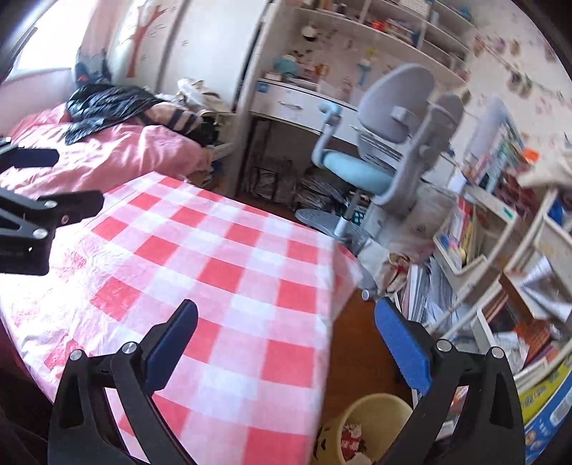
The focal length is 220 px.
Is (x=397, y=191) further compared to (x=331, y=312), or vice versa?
(x=397, y=191)

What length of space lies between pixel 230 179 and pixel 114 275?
3.700 ft

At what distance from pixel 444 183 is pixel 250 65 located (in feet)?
4.135

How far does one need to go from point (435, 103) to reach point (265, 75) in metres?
0.880

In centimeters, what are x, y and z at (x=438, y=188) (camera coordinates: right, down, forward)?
(74.9, -25.5, 87.4)

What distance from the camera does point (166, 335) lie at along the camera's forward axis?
0.076m

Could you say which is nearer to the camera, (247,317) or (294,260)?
(247,317)

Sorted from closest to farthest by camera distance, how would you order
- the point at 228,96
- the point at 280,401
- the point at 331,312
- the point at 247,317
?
1. the point at 280,401
2. the point at 247,317
3. the point at 331,312
4. the point at 228,96

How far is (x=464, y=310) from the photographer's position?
53.0cm

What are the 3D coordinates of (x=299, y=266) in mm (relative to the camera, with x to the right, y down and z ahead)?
(23, 43, 364)

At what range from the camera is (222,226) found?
39.5 centimetres

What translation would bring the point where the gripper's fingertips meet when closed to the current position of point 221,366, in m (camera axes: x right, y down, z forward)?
(-0.067, 0.092, 0.064)

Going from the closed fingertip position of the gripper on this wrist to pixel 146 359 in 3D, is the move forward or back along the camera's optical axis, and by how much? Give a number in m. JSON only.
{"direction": "back", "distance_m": 0.068}

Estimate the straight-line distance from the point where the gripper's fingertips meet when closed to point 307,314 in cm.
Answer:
16.8

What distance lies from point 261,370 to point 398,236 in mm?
829

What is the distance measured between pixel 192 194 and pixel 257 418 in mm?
442

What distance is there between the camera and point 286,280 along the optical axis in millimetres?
329

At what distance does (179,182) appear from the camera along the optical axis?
47.7 cm

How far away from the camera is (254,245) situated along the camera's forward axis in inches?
14.81

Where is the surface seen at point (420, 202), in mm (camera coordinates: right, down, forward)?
(525, -149, 735)

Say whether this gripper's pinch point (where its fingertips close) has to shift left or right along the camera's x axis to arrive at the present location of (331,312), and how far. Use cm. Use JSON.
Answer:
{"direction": "right", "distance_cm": 6.3}

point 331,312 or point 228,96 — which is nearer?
point 331,312

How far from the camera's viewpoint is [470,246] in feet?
1.794

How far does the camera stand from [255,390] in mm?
180

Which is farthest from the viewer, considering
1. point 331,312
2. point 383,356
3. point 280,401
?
point 383,356

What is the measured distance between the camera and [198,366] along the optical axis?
184mm

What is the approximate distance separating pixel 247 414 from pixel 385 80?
803mm
